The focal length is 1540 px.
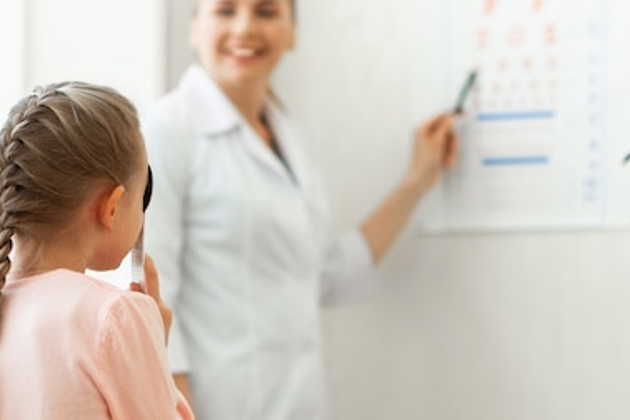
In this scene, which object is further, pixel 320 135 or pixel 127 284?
pixel 320 135

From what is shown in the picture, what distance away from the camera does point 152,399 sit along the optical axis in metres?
1.56

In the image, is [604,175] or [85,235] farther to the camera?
[604,175]

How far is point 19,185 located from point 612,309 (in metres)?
1.65

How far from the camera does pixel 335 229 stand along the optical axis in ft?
10.7

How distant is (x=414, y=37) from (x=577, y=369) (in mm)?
761

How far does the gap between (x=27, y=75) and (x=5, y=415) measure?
1396 mm

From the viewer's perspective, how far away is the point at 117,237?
65.0 inches

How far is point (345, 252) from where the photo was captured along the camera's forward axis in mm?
3079

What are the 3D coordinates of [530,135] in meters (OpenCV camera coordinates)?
(0.43, -0.15, 3.08)

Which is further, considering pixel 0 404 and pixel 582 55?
pixel 582 55

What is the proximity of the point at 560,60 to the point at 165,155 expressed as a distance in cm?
84

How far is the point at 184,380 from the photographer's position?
9.00 feet

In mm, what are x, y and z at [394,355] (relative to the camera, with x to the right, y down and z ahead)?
(165, 303, 3194)

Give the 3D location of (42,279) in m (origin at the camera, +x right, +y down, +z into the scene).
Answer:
(-0.29, 0.07, 1.61)

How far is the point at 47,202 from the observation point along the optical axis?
1612mm

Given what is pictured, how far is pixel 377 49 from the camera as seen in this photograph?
324cm

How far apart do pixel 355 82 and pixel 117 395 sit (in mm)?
1792

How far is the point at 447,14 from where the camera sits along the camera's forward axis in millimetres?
3175

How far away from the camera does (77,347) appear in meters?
1.55

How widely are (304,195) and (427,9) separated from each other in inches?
20.1
